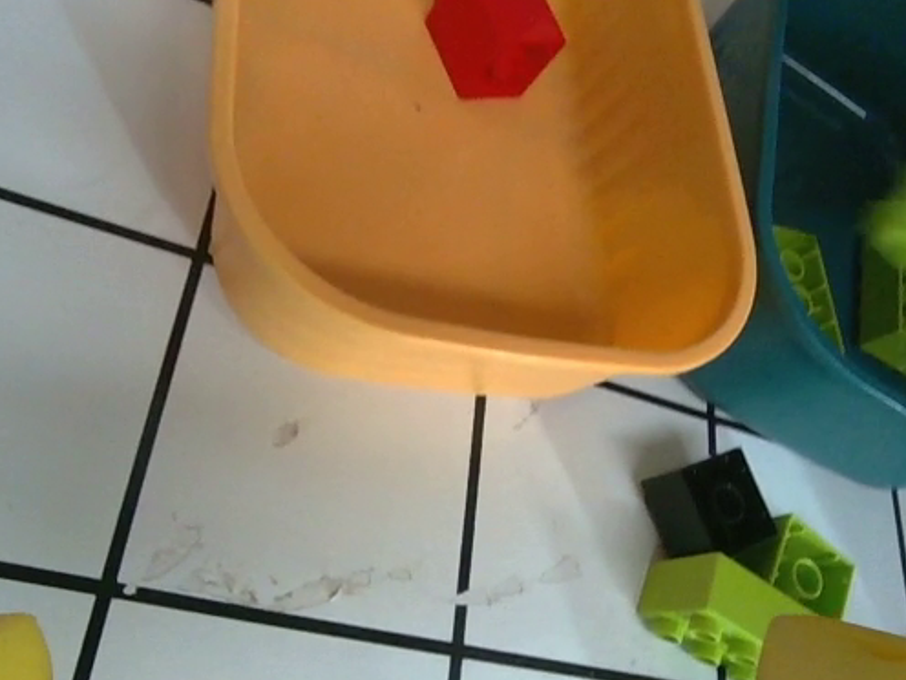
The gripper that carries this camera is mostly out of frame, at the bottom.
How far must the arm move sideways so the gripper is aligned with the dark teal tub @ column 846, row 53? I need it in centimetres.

right 22.7 cm

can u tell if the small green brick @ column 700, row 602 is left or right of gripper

right

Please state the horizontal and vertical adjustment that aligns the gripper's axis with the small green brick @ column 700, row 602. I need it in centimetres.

right 9.1 cm, down 8.1 cm

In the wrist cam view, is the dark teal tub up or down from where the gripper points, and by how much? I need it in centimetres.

up 6.2 cm

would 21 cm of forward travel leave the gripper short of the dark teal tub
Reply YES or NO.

YES

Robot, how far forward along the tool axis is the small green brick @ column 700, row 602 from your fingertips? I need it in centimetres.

around 9.6 cm

